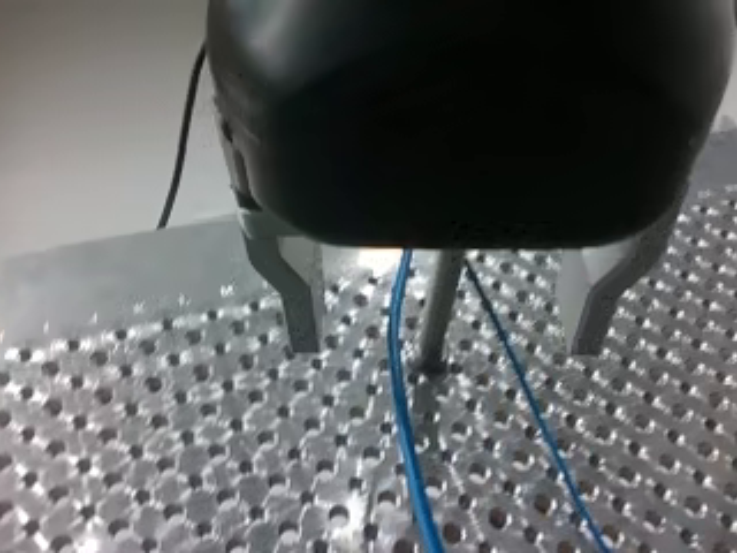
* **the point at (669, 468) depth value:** 11.7 inches.
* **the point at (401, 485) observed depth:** 11.1 inches.
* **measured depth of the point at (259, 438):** 11.5 inches.
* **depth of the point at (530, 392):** 12.3 inches.
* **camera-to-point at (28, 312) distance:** 12.9 inches.
